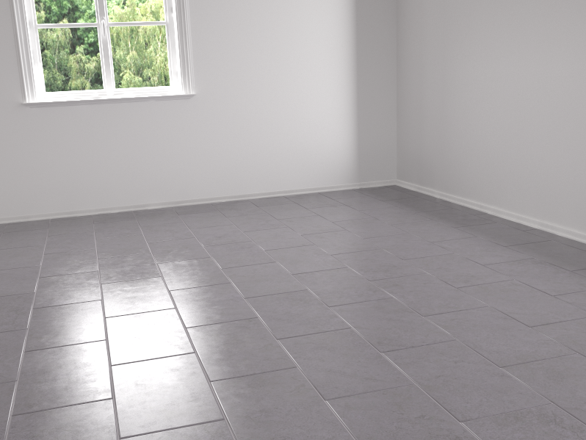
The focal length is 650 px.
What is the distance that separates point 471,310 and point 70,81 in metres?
3.58

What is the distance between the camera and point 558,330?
7.93 ft

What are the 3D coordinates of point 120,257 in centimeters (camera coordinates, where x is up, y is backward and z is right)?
(-21, -366, -98)

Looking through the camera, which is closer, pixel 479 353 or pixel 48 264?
pixel 479 353

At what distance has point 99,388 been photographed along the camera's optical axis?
2.08m

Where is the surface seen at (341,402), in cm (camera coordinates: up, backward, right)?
(-54, -193, 15)

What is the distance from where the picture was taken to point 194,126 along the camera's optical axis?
5.04 metres

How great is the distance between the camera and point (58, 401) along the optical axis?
1997 mm

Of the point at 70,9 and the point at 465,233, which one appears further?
the point at 70,9

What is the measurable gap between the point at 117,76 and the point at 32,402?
137 inches

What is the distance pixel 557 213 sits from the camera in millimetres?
3783

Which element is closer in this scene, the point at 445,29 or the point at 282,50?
the point at 445,29

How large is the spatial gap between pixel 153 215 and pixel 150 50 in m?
1.30

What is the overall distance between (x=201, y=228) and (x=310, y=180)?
141 centimetres

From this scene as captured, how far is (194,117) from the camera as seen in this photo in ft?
16.5

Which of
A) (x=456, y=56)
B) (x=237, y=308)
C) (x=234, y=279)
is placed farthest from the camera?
(x=456, y=56)

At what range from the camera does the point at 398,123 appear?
5.53 m

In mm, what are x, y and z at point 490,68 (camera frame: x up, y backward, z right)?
(971, -4254, 1265)

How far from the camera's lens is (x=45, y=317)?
2739mm

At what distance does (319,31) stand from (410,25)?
2.34ft

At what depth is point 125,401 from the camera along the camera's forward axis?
1.98 m

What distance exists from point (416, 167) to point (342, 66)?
1011 millimetres

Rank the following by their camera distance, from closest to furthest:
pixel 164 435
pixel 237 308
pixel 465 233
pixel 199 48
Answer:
pixel 164 435
pixel 237 308
pixel 465 233
pixel 199 48
